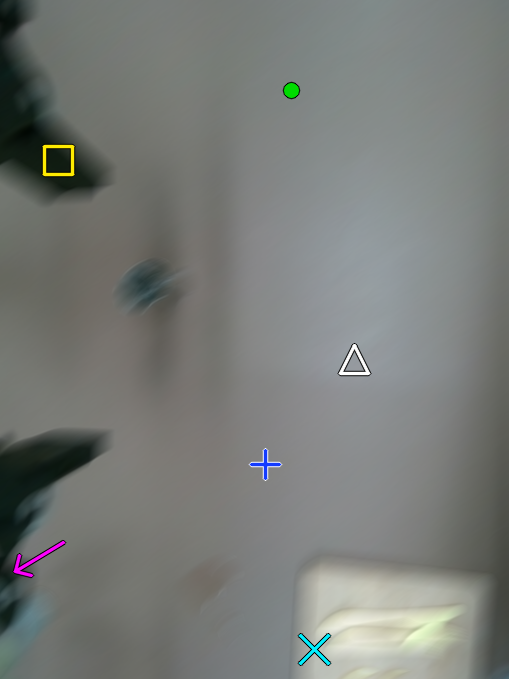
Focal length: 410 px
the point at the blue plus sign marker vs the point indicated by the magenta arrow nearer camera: point indicated by the magenta arrow
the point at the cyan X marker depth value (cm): 59
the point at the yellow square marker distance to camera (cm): 12
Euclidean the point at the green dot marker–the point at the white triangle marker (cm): 36
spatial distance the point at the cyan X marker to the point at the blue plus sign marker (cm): 28
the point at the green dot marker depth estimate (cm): 52
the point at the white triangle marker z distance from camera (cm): 55
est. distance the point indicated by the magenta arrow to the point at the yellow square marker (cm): 11
